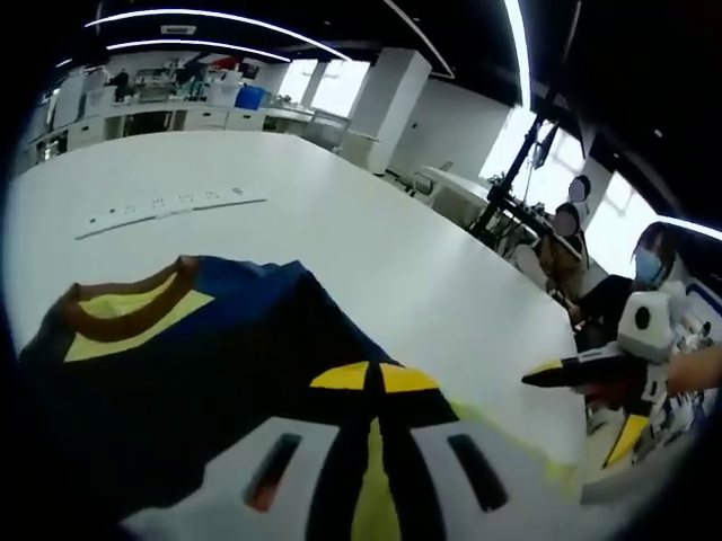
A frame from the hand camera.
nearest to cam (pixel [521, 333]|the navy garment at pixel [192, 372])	navy garment at pixel [192, 372]
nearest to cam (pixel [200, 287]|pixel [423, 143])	pixel [200, 287]
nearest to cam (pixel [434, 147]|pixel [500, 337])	pixel [500, 337]
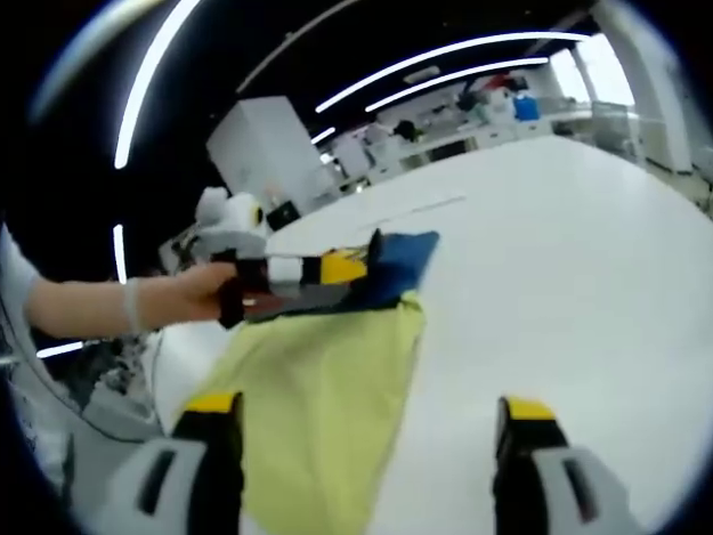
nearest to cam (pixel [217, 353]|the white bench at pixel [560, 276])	white bench at pixel [560, 276]
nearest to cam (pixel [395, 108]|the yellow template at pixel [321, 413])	yellow template at pixel [321, 413]
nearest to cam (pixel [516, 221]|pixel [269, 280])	pixel [269, 280]
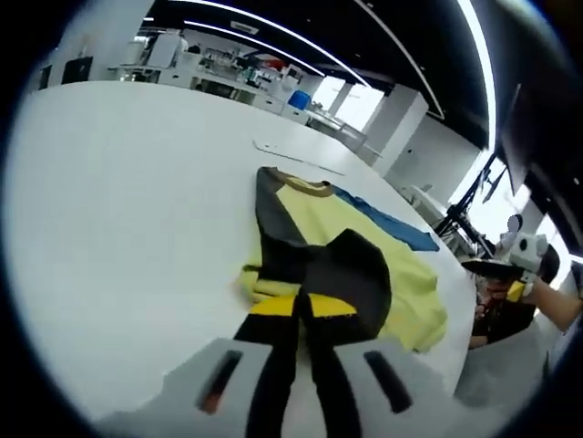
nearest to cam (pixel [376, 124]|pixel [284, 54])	pixel [376, 124]
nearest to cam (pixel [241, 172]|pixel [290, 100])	pixel [241, 172]
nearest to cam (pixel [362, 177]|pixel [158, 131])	pixel [158, 131]
